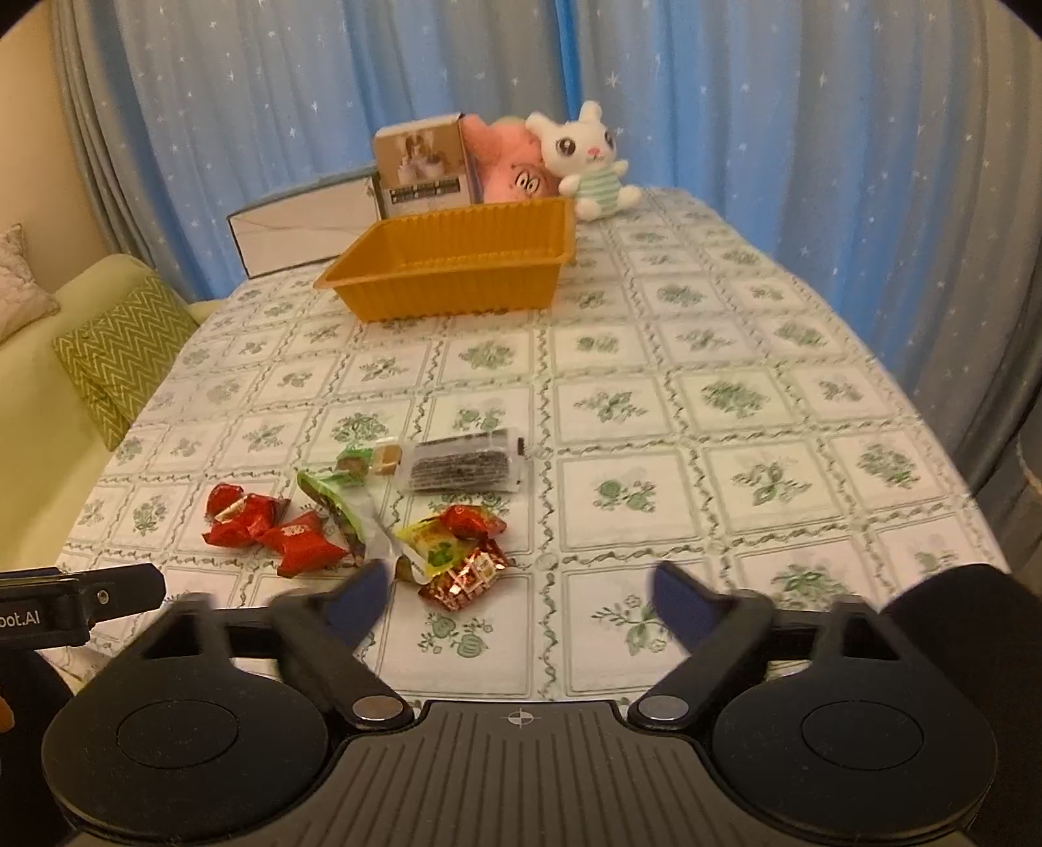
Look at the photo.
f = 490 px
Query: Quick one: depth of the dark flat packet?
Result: The depth of the dark flat packet is 0.321m.
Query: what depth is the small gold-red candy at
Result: The depth of the small gold-red candy is 0.263m.
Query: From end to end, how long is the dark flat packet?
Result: Physically, the dark flat packet is about 0.082m in length.
